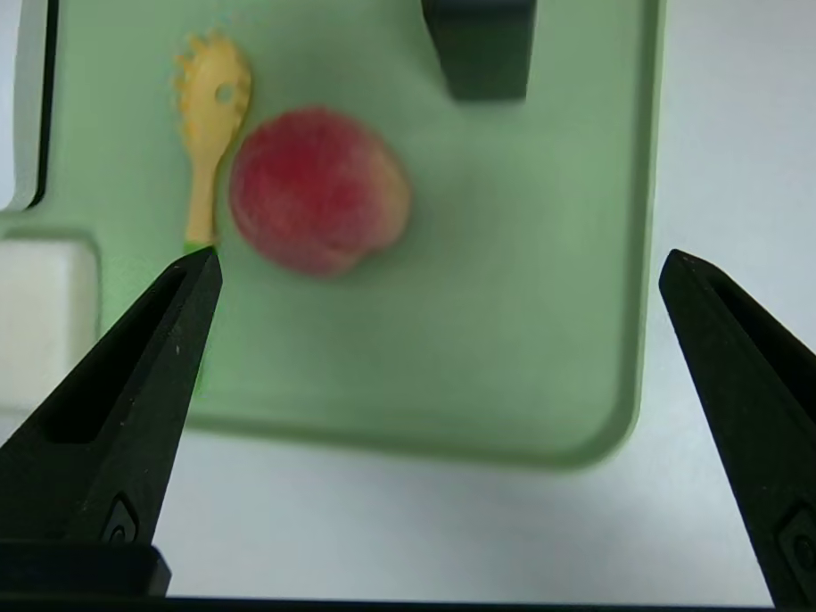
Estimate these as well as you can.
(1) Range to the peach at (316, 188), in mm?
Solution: 212mm
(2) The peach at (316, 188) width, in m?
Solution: 0.069m
